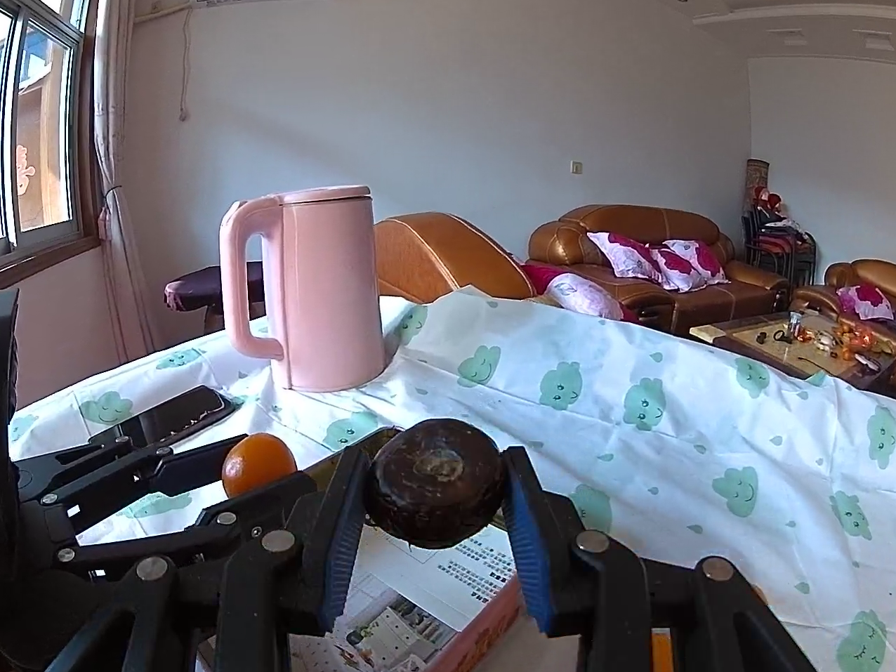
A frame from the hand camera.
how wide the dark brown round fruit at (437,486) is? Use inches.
Roughly 1.4in.
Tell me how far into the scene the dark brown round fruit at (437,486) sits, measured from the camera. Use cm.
Depth: 10.1cm.
